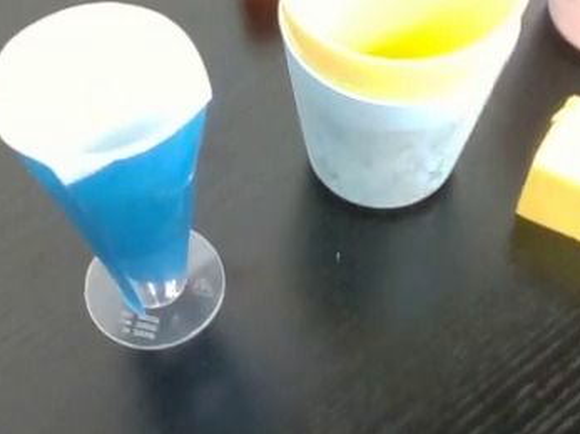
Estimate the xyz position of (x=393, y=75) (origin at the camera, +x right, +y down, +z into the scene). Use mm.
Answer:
(31, -42, 300)

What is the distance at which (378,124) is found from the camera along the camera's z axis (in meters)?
0.325

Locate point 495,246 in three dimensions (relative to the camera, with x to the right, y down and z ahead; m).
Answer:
(0.078, 0.011, 0.386)

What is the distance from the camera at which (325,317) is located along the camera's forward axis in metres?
0.372

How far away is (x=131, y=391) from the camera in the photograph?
0.359 m

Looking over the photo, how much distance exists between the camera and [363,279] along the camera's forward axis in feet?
1.247

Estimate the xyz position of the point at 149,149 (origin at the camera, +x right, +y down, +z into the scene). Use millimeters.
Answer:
(-36, -17, 257)

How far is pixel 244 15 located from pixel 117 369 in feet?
0.568

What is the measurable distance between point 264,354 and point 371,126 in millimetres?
95

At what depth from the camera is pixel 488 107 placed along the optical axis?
1.378ft

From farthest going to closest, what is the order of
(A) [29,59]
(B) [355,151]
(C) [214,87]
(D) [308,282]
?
(C) [214,87], (D) [308,282], (B) [355,151], (A) [29,59]

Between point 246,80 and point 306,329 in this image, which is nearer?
point 306,329

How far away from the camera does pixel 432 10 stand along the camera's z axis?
1.179ft

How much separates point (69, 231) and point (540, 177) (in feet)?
0.586

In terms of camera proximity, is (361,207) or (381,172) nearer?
(381,172)

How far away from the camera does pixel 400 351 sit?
365 mm

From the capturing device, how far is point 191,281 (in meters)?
0.378

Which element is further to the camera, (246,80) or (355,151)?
(246,80)

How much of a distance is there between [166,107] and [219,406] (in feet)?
0.431

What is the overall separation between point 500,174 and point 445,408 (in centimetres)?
10.1

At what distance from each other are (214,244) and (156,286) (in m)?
0.044

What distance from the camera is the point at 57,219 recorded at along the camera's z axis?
397mm

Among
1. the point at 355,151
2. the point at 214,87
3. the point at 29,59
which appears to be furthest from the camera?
the point at 214,87
